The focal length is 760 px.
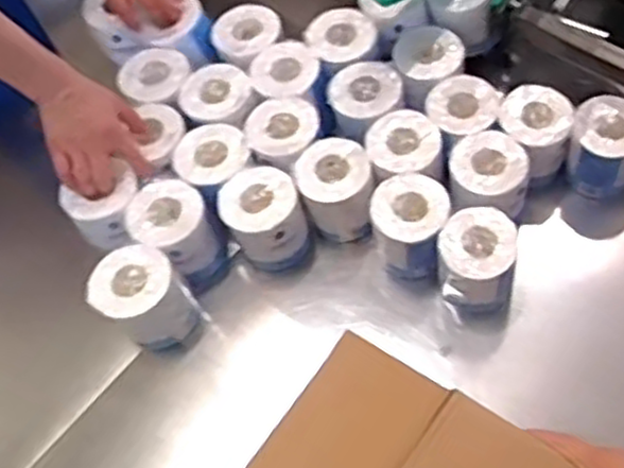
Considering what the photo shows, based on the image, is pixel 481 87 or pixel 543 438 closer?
pixel 543 438

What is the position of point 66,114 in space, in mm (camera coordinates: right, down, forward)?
(-300, -149, 1018)

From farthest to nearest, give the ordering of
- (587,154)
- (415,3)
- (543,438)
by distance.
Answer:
(415,3)
(587,154)
(543,438)

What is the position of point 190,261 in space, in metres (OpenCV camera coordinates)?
(-0.153, 0.036, 1.023)

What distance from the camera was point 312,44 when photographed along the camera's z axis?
3.689ft

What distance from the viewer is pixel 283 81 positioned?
1098mm

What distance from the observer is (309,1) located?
55.09 inches

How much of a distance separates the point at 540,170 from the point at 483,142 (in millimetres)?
106

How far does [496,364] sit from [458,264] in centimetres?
17.0

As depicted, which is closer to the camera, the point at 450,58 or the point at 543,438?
the point at 543,438

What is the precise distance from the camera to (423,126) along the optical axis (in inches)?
39.97

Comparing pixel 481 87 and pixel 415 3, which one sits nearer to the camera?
pixel 481 87

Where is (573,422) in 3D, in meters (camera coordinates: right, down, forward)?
(0.347, 0.252, 0.966)

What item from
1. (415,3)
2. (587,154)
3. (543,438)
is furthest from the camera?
(415,3)

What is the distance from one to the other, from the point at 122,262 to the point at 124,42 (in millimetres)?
400

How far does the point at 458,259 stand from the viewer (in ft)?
3.000

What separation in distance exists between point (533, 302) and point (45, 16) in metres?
1.182

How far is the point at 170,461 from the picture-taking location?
1.005m

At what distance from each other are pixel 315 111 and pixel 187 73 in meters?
0.215

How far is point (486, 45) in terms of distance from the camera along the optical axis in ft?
3.776

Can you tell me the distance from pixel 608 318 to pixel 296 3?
81.5cm

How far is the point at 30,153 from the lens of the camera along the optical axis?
1.342 m

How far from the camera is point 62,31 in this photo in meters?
1.632
